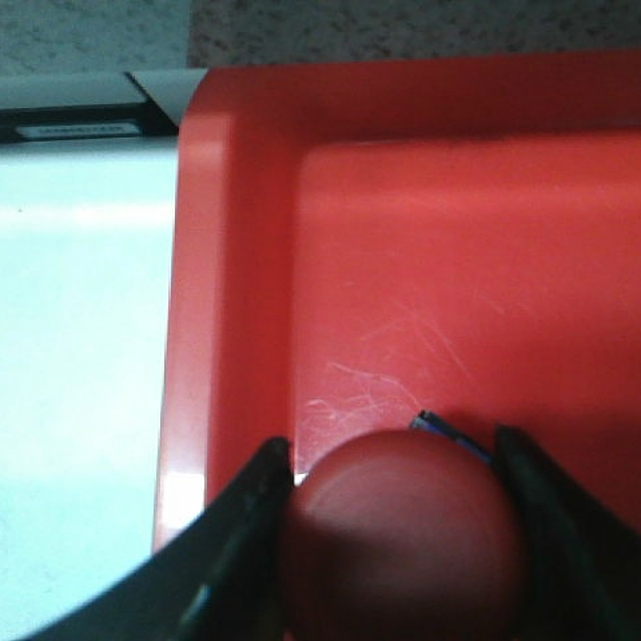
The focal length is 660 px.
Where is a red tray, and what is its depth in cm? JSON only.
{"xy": [605, 254], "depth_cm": 18.4}
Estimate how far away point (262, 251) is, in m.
0.179
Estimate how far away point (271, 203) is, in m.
0.184
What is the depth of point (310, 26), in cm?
17.4
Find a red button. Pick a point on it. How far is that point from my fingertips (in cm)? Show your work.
Where the fingertips would meet: pixel (405, 485), depth: about 11.7 cm
Red button: pixel (406, 536), depth: about 9.0 cm
Ahead = object depth - fingertip depth = 9.0 - 11.7 = -2.7 cm
Right of the fingertips: about -0.1 cm
Down from the fingertips: about 0.0 cm
Distance = sqrt(ahead^2 + right^2 + down^2) = sqrt((-2.7)^2 + (-0.1)^2 + 0.0^2) = 2.7 cm
